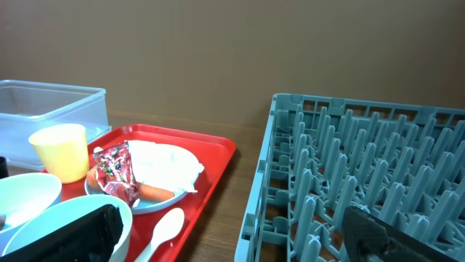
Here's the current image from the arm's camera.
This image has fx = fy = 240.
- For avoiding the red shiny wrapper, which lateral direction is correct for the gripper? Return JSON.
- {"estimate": "right"}
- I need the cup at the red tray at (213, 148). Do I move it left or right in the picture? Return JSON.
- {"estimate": "right"}
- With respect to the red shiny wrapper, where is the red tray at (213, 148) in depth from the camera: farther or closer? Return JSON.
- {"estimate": "farther"}
